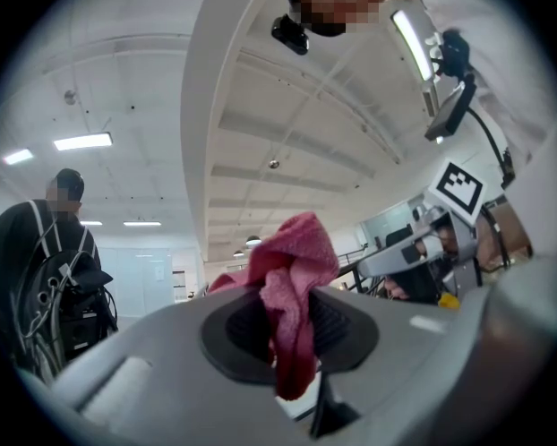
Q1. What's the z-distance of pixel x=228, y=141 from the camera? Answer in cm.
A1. 233.2 centimetres

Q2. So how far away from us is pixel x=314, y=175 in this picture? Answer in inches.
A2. 158.4 inches

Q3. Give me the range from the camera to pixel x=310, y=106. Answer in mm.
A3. 1834 millimetres

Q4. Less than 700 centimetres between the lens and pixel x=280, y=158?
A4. yes

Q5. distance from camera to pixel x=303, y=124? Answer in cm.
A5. 220.7 centimetres

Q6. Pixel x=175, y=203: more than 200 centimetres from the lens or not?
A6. yes

